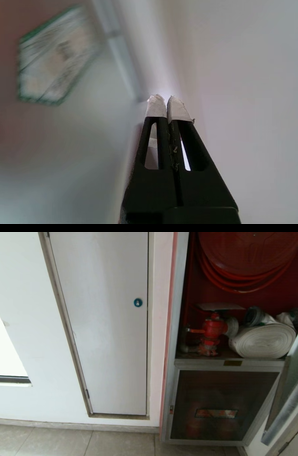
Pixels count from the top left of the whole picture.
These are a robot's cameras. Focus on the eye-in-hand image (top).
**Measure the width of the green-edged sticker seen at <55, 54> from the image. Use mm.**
I'd say 144 mm.

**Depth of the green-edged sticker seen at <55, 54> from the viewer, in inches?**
The green-edged sticker seen at <55, 54> sits about 18.4 in away.

